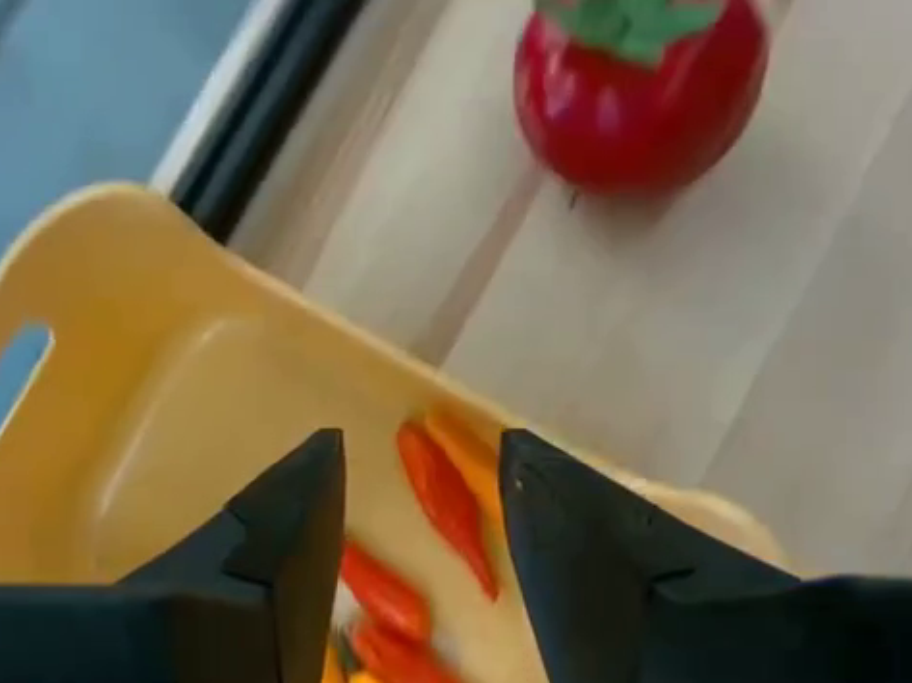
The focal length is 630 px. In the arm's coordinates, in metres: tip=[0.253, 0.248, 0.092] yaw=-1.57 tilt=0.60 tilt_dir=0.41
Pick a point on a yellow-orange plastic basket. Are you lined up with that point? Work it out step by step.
Yellow-orange plastic basket: pixel (118, 386)
Going straight down, the gripper lands at: (481, 467)
Error right in the picture ≈ -0.121 m
Error up in the picture ≈ 0.027 m
Picture right, in the arm's axes = (cos(yaw), sin(yaw)) = (cos(-1.57), sin(-1.57)) = (0.001, -1.000)
Picture up, in the arm's axes = (-sin(yaw), cos(yaw)) = (1.000, 0.001)
Move = error right × picture right + error up × picture up = -0.121 × (0.001, -1.000) + 0.027 × (1.000, 0.001) = (0.027, 0.121) m
Goal = tip + move = (0.253, 0.248) + (0.027, 0.121) = (0.280, 0.369) m
Distance to move = √(0.027² + 0.121²) = 0.124 m
Lined up (within 0.02 m)? 0.124 ≥ 0.02, so no
